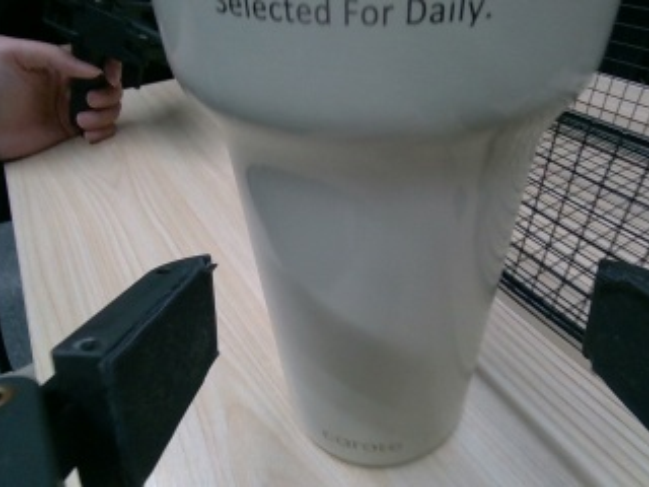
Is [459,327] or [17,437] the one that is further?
[459,327]

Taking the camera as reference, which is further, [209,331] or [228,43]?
[209,331]

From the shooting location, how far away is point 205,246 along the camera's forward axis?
283mm

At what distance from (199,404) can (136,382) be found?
140 mm

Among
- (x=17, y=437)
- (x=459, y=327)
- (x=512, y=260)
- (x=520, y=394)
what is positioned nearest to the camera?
(x=17, y=437)

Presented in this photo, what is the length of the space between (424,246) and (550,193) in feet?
0.810

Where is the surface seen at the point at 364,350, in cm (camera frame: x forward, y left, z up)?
(12.3, -1.1, -3.0)

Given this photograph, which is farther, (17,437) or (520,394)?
(520,394)

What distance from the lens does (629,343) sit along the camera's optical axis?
0.076 meters

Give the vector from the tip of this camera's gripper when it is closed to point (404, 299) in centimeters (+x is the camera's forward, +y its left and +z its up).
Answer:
(-0.1, -0.3, -0.8)

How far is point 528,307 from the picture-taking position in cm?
22.6

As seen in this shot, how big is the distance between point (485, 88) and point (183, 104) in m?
0.460

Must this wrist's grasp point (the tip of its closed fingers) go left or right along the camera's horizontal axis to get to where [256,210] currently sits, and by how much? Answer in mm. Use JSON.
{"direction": "left", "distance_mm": 33}

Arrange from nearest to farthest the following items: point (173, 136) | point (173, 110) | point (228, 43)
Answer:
point (228, 43), point (173, 136), point (173, 110)

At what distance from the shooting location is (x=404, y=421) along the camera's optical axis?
14.7cm

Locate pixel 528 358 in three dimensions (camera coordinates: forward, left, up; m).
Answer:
(0.202, -0.097, -0.054)

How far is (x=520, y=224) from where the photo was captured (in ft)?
0.925

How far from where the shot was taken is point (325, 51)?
68mm

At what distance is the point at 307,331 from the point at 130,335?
0.215 ft

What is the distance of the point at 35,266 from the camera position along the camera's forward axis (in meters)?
0.279

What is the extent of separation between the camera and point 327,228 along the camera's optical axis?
3.87 inches

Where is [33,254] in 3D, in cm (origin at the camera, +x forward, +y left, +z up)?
(28.8, 18.1, -0.7)

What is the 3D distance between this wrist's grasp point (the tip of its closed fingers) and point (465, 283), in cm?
2.1

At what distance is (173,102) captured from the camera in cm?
48.3

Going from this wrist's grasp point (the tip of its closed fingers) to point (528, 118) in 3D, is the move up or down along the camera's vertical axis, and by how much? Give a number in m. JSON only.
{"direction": "up", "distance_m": 0.030}

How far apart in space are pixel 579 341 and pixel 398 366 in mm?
124

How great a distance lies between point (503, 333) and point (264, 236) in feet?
0.500
